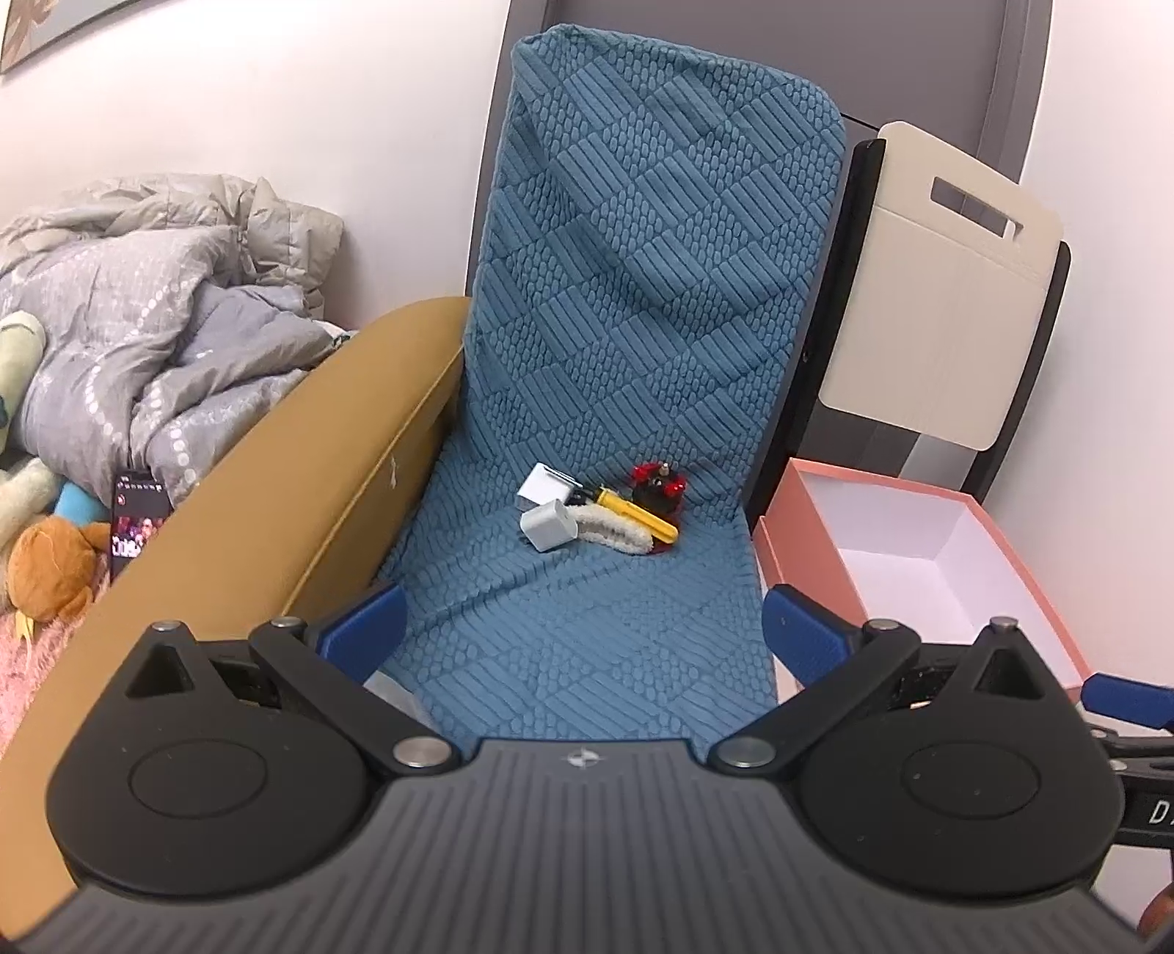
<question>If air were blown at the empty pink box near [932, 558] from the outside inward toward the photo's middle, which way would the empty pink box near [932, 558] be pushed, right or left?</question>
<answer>left</answer>
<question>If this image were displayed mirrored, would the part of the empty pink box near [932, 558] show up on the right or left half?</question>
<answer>left</answer>
